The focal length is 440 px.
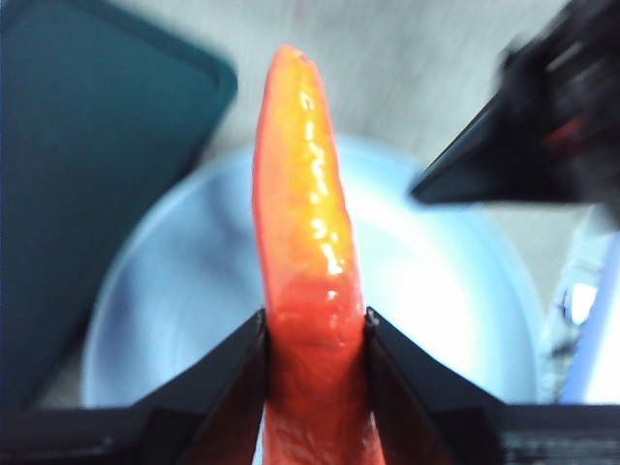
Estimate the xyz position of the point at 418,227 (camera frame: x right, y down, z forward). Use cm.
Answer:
(6.5, -0.4, 28.0)

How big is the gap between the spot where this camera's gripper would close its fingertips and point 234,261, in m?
0.14

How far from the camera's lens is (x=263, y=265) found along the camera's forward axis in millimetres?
116

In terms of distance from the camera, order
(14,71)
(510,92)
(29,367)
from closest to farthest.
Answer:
(510,92), (29,367), (14,71)

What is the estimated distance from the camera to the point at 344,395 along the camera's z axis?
107 mm

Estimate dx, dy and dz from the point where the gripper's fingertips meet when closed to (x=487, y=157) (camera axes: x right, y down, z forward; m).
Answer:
(0.063, -0.055, 0.031)

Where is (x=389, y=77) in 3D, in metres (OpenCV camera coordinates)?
(0.052, -0.111, 0.316)

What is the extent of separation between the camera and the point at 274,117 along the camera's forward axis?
12.0cm

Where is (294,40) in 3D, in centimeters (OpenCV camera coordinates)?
(-1.7, -13.7, 31.3)

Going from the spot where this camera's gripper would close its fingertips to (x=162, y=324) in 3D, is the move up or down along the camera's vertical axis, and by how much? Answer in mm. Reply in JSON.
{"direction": "down", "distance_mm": 24}

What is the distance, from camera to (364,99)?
0.31m

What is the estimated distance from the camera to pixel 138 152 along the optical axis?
0.27 m

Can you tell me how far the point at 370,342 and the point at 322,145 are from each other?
0.175ft

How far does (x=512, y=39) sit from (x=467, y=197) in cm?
23.3

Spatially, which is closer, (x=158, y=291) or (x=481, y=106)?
(x=158, y=291)

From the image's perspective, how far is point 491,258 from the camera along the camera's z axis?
28.7cm

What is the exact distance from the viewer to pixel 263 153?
0.12 metres

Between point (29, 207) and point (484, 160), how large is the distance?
0.25 metres

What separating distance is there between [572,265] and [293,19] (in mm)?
260

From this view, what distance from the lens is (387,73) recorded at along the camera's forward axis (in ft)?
1.04

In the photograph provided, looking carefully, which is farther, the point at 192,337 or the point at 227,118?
the point at 227,118

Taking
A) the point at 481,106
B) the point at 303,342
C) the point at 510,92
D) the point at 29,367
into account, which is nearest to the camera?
the point at 303,342

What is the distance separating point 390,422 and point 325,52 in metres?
0.27

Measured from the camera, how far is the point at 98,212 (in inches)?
10.29

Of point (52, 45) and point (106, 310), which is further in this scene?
point (52, 45)

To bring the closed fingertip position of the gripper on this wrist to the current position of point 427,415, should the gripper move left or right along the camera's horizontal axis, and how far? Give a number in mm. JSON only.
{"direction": "right", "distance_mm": 19}

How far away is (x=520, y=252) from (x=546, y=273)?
0.073ft
